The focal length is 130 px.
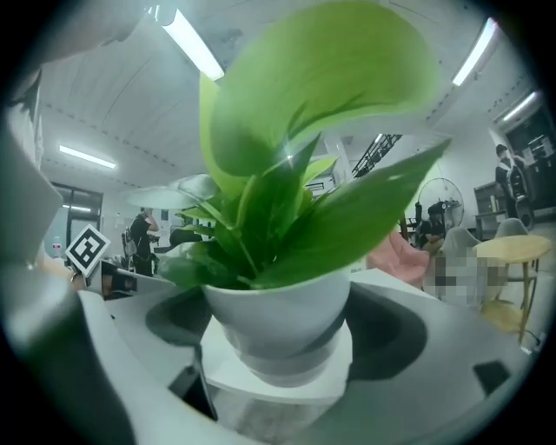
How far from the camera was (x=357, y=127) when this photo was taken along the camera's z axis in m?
1.79

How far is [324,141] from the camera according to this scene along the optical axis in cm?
203.4

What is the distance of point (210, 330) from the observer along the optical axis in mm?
279

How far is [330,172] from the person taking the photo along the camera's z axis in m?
1.82

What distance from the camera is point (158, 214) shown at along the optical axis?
3398mm

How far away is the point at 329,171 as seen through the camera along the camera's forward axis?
71.14 inches
